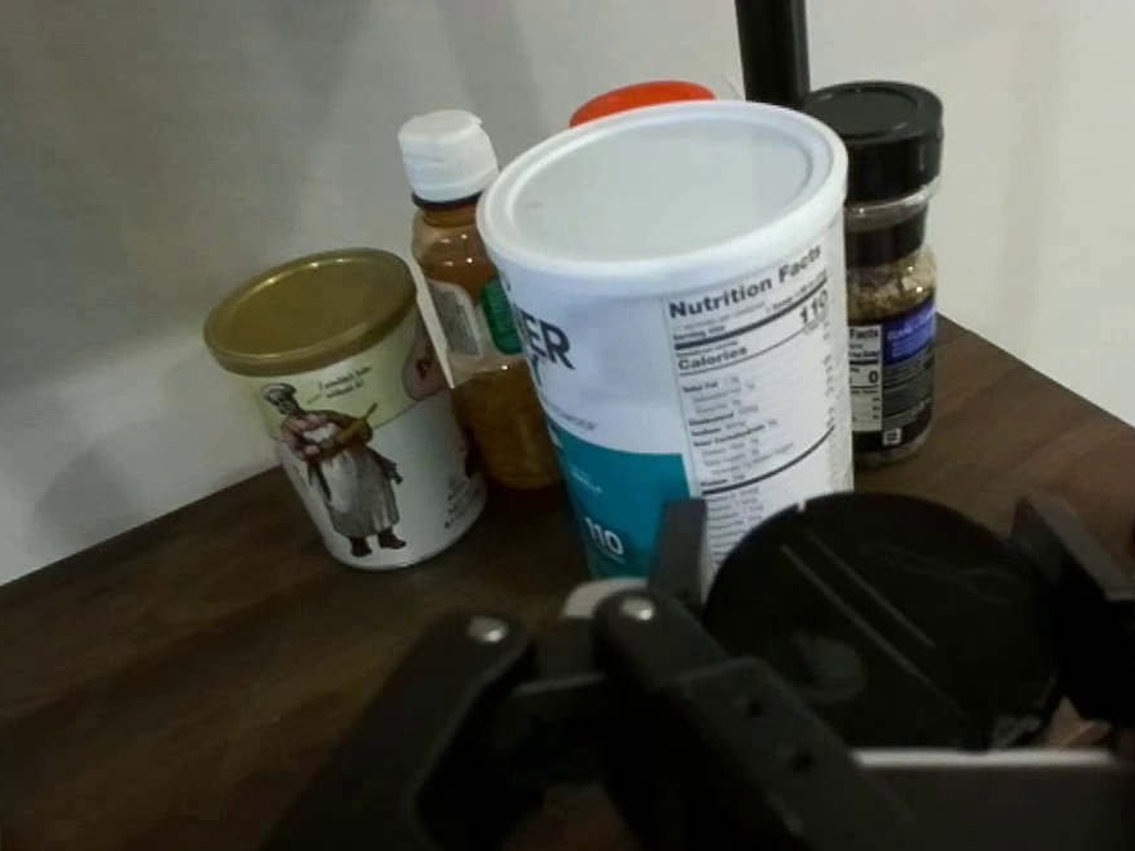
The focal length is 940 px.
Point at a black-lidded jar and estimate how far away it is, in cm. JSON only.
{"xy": [876, 641], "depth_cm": 14.4}
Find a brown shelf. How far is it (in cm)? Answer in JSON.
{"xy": [192, 668], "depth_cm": 33.9}
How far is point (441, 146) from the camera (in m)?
0.299
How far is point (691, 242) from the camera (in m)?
0.232
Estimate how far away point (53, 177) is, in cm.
41.7
